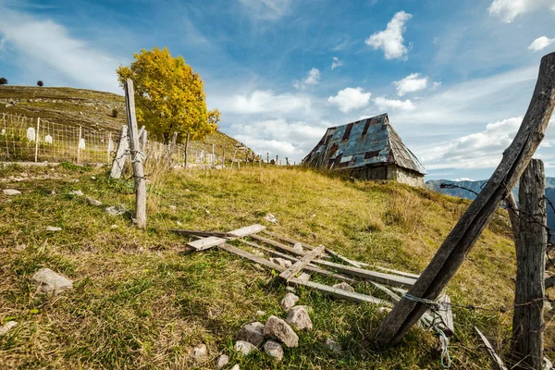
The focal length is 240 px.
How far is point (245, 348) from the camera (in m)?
2.160
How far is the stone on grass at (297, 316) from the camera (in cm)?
246.7
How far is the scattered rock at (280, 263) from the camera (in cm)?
390.4
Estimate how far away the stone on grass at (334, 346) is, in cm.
227.0
